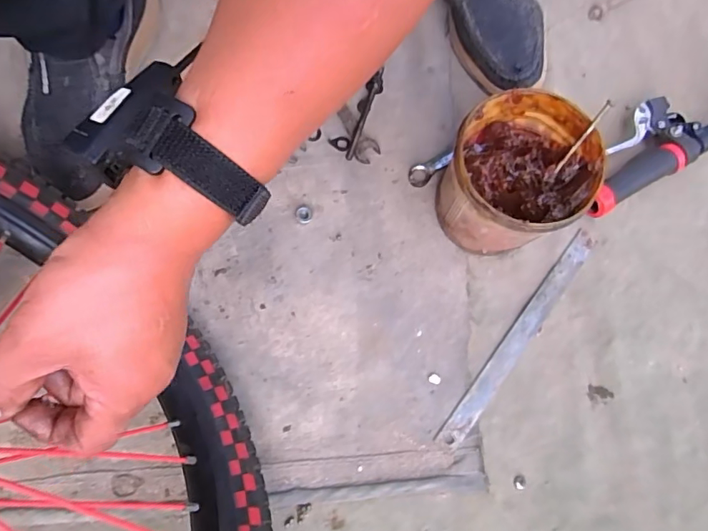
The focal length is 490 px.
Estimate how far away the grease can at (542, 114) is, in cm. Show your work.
Edge pixels: (442, 175), (603, 175)
True span ~ 15.3 cm
Span in pixels = 603 - 442 = 161 px
Depth = focal length * true span / span in pixels = 490 * 15.3 / 161 = 46.6 cm
